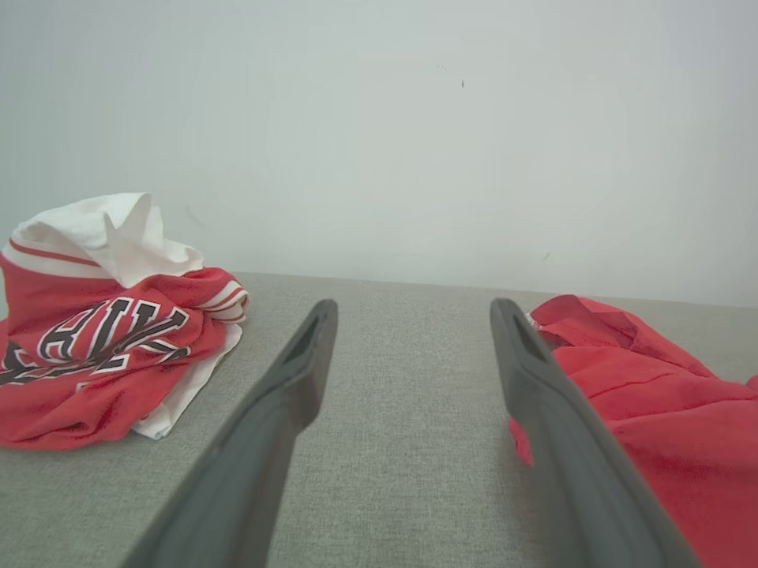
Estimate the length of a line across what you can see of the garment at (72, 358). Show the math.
Physical span ≈ 16.4 cm
Endpoints: (8, 447), (162, 236)
Apparent span = √((162 − 8)² + (447 − 236)²) = 261 px
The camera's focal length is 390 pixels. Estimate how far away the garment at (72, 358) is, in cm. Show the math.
Distance from the camera = focal length × physical span / apparent span = 390 × 16.4 / 261 = 24.5 cm
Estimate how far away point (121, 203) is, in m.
0.27
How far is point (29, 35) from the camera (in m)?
0.50
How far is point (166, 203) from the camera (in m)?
0.60
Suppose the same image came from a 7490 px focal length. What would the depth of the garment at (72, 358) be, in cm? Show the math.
Distance from the camera = focal length × physical span / apparent span = 7490 × 16.4 / 261 = 470.6 cm
